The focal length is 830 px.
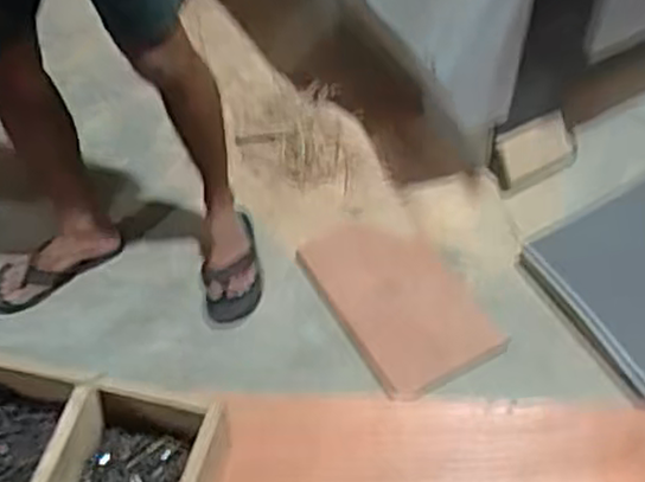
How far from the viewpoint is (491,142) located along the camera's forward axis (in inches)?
72.42

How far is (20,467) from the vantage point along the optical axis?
101.1 centimetres

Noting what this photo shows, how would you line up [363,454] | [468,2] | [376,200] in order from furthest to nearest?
[376,200] > [468,2] > [363,454]

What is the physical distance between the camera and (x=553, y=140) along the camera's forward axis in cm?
188.4

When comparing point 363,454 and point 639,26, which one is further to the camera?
point 639,26

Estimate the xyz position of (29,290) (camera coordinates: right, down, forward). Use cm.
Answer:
(-57.4, 10.2, 170.1)

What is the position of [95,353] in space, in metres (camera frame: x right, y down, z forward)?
(-0.435, 0.220, 1.643)

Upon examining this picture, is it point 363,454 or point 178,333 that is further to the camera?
point 178,333

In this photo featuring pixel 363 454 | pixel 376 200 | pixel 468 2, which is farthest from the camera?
pixel 376 200

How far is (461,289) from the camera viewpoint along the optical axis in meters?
1.727

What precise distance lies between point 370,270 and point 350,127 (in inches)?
14.16

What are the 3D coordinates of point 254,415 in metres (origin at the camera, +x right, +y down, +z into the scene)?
(-0.086, 0.225, 1.066)

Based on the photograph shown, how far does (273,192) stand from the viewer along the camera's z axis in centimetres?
181.3

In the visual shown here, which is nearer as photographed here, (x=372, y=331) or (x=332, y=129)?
(x=372, y=331)

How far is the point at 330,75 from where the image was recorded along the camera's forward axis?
1996mm

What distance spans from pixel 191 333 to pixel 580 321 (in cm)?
78.1

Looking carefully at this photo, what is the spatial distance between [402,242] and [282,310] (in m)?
0.306

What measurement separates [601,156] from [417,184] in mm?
440

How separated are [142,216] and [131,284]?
15.0 cm

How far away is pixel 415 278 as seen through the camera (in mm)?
1731

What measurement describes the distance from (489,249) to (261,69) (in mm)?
723

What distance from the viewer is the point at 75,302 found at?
5.582ft

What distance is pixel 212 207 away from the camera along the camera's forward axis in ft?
5.762
